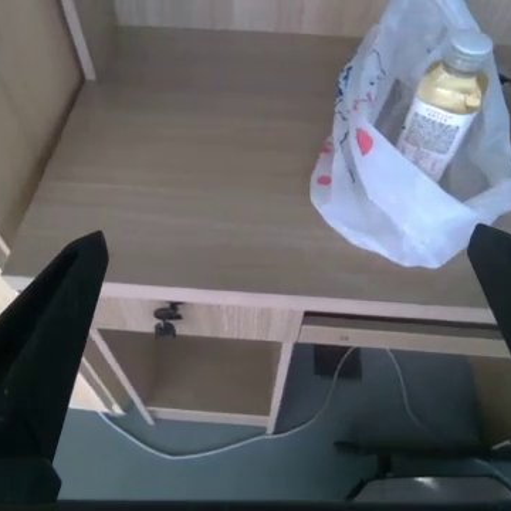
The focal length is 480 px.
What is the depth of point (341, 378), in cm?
112.2
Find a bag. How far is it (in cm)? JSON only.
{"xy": [408, 217], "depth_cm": 43.0}
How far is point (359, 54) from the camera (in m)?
0.52
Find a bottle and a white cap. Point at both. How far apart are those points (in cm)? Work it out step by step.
Bottle: at (446, 105), depth ~ 43.0 cm
White cap: at (467, 50), depth ~ 39.8 cm
Difference in the image plane ~ 3.7 cm
Depth difference = 43.0 - 39.8 = 3.2 cm
Straight-line distance = sqrt(difference in the image plane**2 + depth difference**2) = sqrt(3.7**2 + 3.2**2) = 4.9 cm
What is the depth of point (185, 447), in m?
1.04
